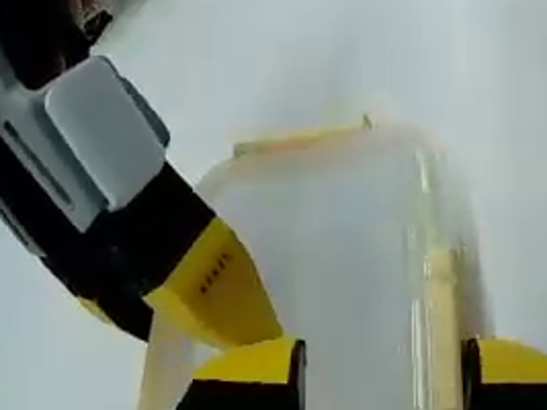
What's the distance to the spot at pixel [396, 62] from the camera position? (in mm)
In this image, the depth of the spot at pixel [396, 62] is roughly 272 mm.
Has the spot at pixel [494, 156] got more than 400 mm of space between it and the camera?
no
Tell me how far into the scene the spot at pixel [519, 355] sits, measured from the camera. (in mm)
The depth of the spot at pixel [519, 355] is 90 mm.
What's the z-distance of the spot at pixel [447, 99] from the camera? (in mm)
The camera is separated from the spot at pixel [447, 99] by 236 mm.
